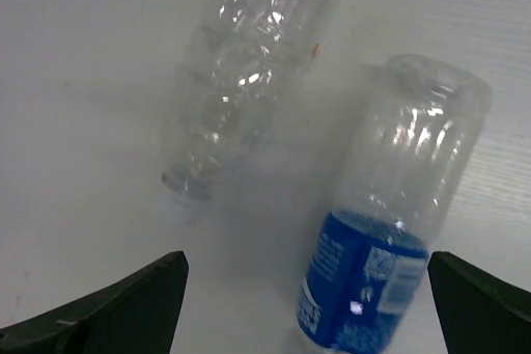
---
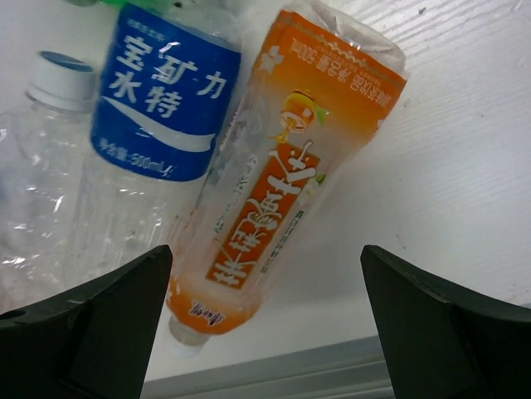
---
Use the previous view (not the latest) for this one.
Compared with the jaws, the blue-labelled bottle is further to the right in the image.
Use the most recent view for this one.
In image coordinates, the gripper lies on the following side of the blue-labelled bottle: right.
